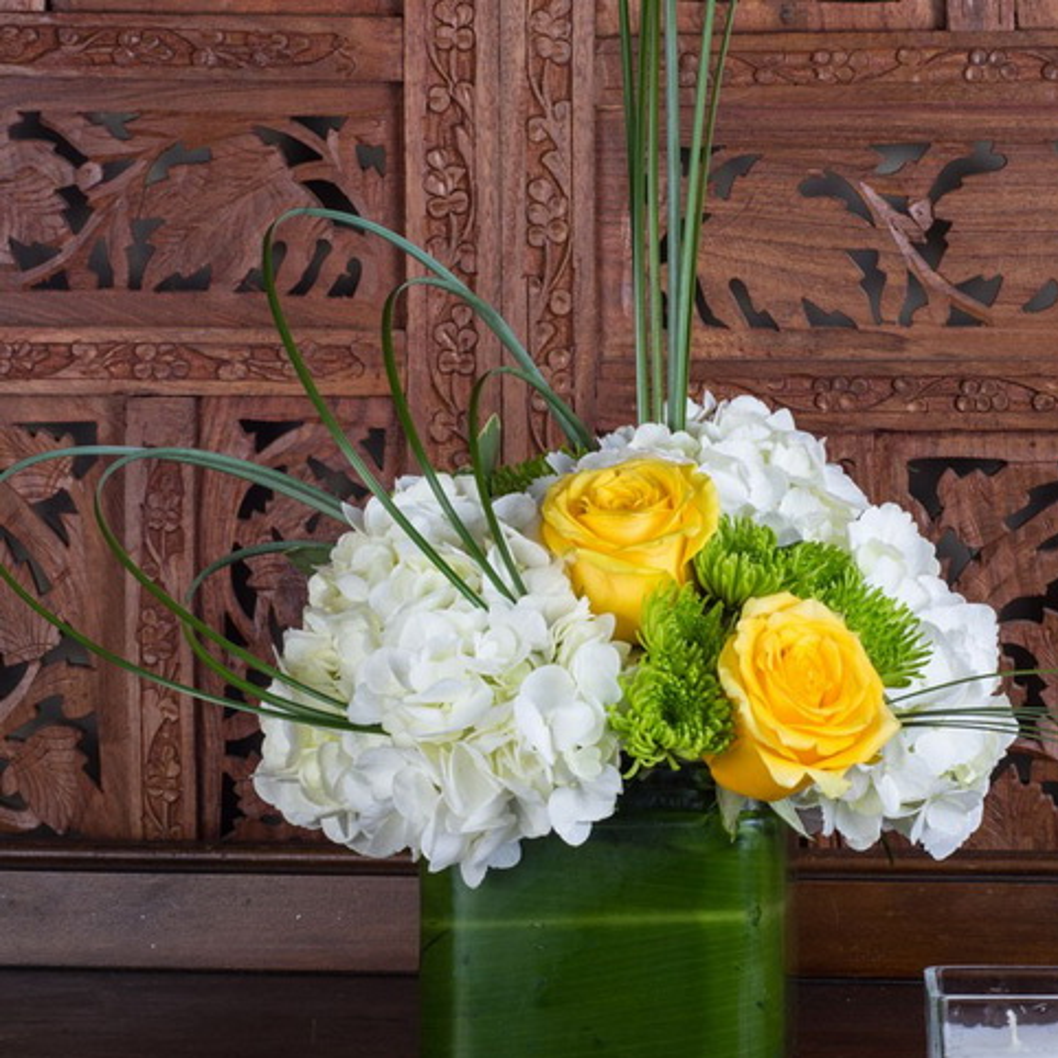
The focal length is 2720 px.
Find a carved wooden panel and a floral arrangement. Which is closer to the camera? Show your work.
Carved wooden panel: pixel (925, 233), depth ≈ 127.5 cm
Floral arrangement: pixel (637, 655), depth ≈ 92.4 cm
Comparison: 92.4 < 127.5
Closer: floral arrangement
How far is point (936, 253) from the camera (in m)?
1.285
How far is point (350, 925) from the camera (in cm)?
126.1
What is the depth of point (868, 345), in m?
1.272
